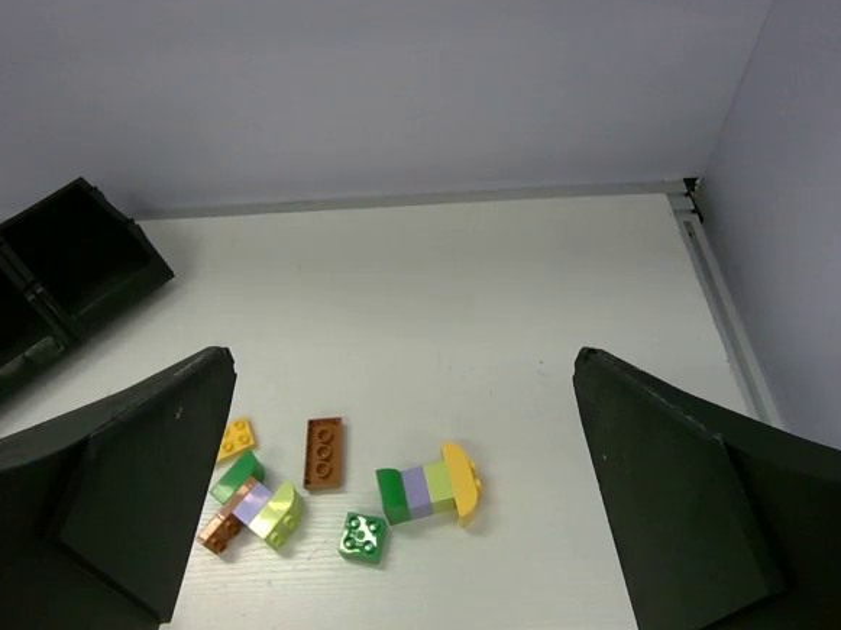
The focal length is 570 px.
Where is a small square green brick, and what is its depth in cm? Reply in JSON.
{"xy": [362, 543], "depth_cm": 44.7}
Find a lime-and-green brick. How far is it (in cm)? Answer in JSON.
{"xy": [387, 477], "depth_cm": 45.8}
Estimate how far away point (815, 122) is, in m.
0.474
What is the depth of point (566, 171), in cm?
69.9
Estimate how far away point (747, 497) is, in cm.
7.3
